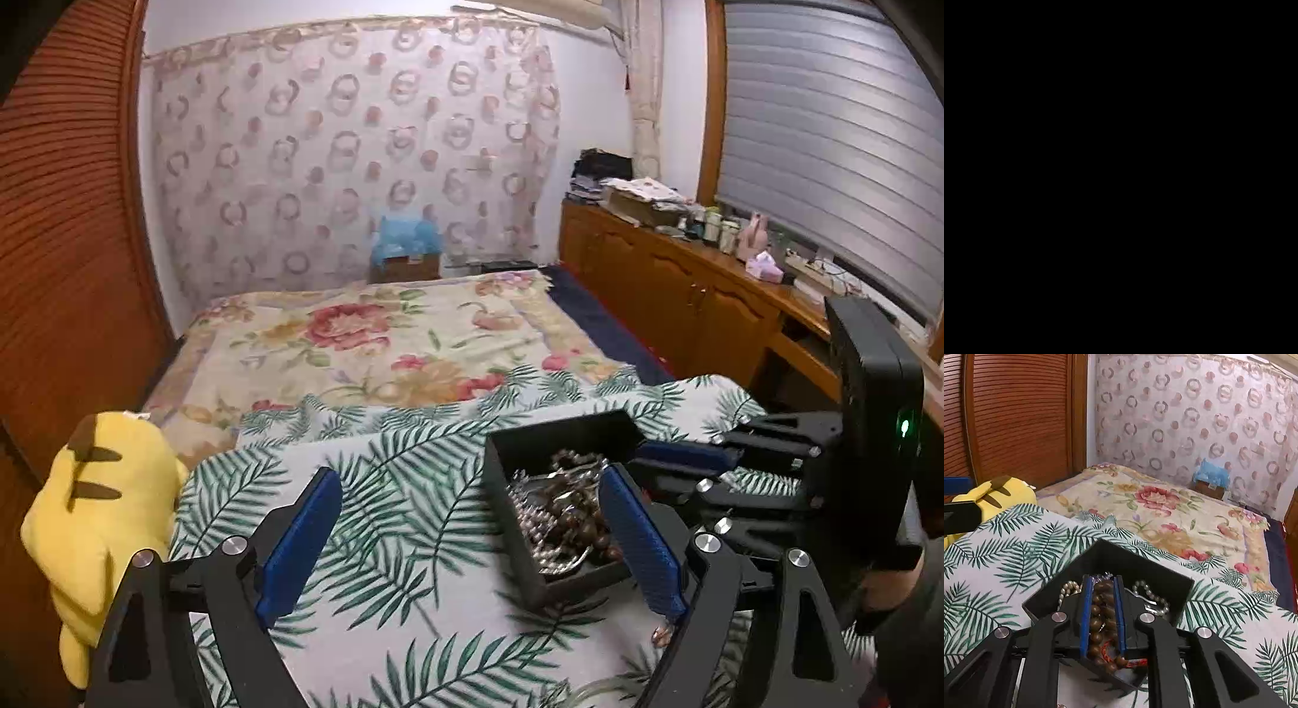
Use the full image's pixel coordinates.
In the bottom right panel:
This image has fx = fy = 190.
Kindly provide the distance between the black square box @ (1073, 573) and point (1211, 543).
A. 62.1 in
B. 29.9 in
B
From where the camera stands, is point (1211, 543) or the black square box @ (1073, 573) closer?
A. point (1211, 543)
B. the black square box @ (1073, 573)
B
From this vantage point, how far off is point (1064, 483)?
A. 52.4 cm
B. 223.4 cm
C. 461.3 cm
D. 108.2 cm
D
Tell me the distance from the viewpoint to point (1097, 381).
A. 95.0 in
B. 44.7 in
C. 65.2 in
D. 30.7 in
C
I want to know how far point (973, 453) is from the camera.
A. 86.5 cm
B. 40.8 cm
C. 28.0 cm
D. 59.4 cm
D
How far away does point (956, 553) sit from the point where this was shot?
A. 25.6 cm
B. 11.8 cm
A
